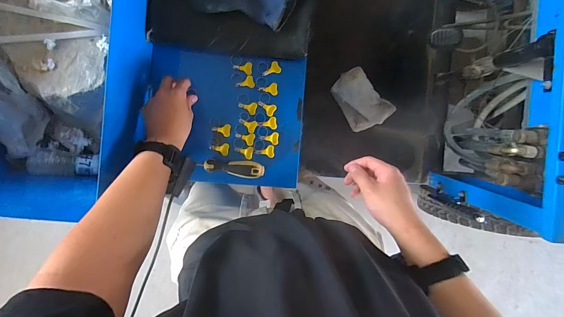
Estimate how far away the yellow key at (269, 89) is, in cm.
57.7
